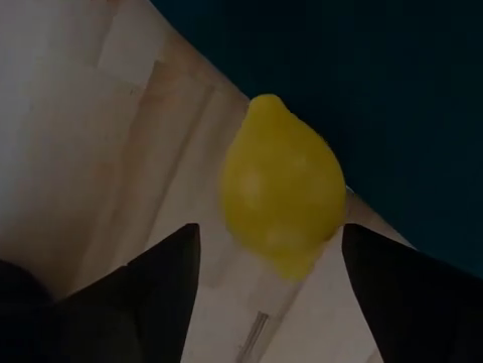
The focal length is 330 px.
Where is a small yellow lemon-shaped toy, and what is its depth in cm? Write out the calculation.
Pixel: (282, 187)
Edges: (229, 146), (335, 232)
Span in pixels = √((335 − 229)² + (232 − 146)²) = 136 px
True span ≈ 4.6 cm
Depth = focal length × true span ÷ span in pixels = 330 × 4.6 ÷ 136 = 11.2 cm
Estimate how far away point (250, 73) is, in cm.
12.4
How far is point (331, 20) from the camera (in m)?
0.117
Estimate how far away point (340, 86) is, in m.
0.122
